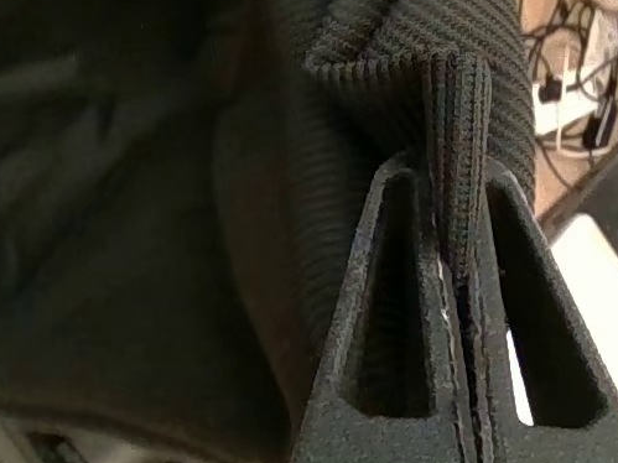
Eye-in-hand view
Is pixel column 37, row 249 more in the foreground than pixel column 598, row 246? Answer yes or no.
yes
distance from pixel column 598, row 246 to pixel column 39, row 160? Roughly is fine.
Roughly 336 millimetres.
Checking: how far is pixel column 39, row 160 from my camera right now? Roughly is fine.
Maybe 285 millimetres.
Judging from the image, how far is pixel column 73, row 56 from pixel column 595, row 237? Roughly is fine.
Best guess: 329 millimetres.
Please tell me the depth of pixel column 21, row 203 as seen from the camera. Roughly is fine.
Looks like 281 millimetres.
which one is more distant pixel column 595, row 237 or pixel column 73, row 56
Probably pixel column 595, row 237.
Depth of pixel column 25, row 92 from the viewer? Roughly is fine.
Roughly 285 millimetres.
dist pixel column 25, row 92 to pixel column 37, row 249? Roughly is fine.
Approximately 55 millimetres.
